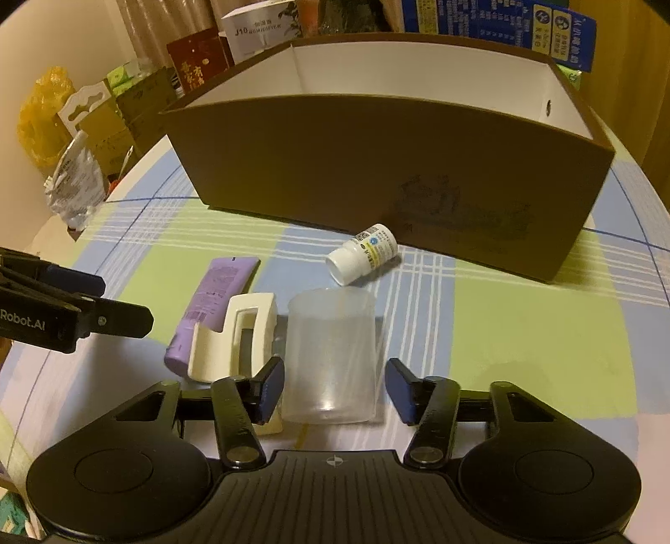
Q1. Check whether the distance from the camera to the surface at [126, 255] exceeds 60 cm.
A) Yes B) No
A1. B

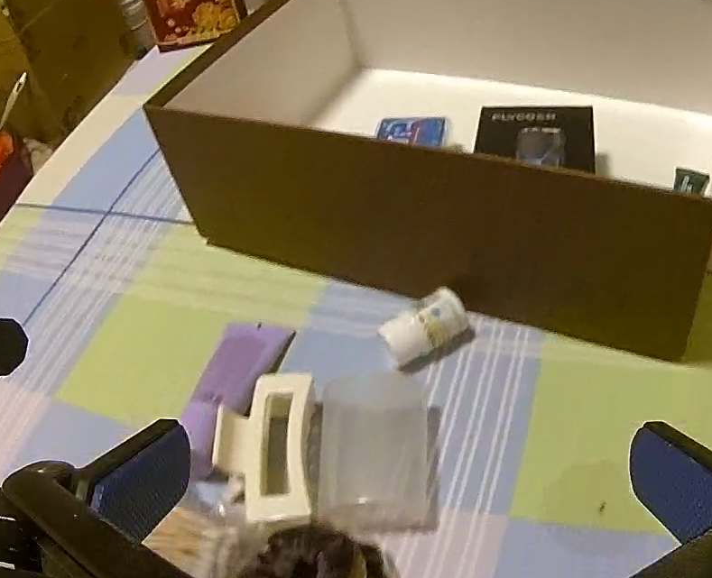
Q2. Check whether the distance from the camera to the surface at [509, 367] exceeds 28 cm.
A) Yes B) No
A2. A

